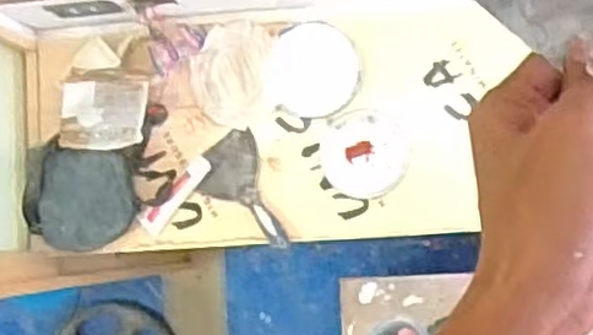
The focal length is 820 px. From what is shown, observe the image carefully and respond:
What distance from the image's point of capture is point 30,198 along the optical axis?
1.50 metres

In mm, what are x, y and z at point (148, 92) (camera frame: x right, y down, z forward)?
(-267, -136, 1503)

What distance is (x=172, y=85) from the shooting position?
1512mm

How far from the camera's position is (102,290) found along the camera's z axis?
2365mm

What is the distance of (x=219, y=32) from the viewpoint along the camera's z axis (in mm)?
1515

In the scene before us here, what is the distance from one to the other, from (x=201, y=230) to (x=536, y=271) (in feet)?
4.09

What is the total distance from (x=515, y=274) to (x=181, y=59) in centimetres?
126.2

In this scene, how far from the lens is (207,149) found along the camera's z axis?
151.3 cm

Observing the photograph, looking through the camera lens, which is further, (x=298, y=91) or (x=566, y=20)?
(x=298, y=91)

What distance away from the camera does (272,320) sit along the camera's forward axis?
2360 mm

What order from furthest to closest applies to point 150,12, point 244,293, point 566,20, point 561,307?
1. point 244,293
2. point 150,12
3. point 566,20
4. point 561,307

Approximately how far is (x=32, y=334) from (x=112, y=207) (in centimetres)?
117.7

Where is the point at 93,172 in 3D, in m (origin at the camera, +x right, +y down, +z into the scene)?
(-0.360, 0.008, 1.484)

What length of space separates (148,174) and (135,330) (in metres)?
1.02

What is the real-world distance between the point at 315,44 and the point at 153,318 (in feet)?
4.04

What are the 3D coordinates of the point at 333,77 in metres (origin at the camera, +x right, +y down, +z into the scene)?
(0.067, -0.160, 1.456)

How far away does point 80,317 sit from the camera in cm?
239.0

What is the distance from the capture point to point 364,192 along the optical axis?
1.45m

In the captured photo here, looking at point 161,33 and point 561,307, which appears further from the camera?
point 161,33

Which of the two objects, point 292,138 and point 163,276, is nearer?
point 292,138

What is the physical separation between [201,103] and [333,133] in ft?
0.82

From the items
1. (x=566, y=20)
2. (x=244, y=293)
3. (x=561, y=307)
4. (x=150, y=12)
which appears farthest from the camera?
(x=244, y=293)

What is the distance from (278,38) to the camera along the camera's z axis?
4.850ft
